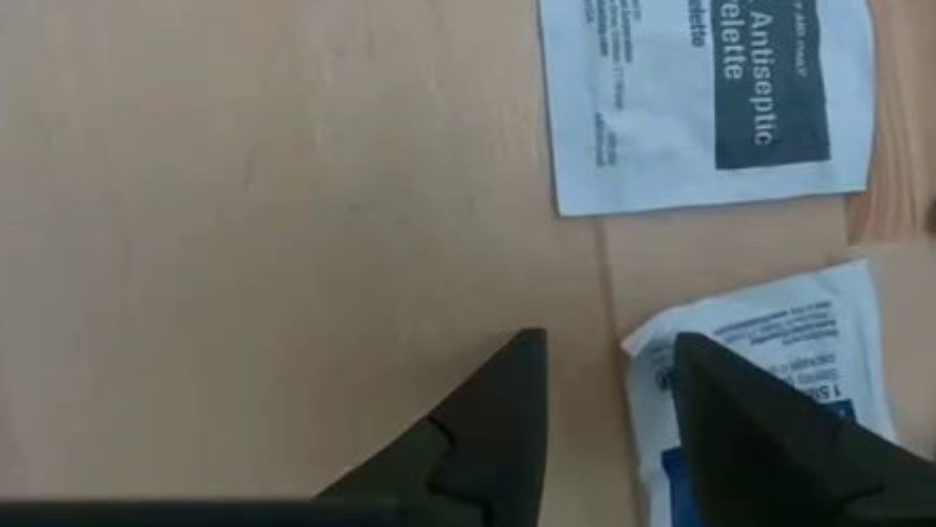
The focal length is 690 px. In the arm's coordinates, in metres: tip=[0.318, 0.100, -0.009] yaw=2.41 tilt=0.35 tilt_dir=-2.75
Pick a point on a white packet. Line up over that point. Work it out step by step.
White packet: pixel (707, 28)
Spot straight below the gripper: (608, 352)
Gap right in the image ≈ 0.016 m
Gap up in the image ≈ 0.052 m
Image right, in the arm's axes = (cos(yaw), sin(yaw)) = (cos(2.41), sin(2.41)) = (-0.744, 0.668)
Image up, in the arm's axes = (-sin(yaw), cos(yaw)) = (-0.668, -0.744)
Move = gap right * image right + gap up * image up = 0.016 * (-0.744, 0.668) + 0.052 * (-0.668, -0.744) = (-0.047, -0.028) m
New position = tip + move = (0.318, 0.100) + (-0.047, -0.028) = (0.271, 0.072) m
Distance to move = sqrt((-0.047)^2 + (-0.028)^2) = 0.055 m
Lined up before the move (within 0.02 m)? 0.055 >= 0.02, so no
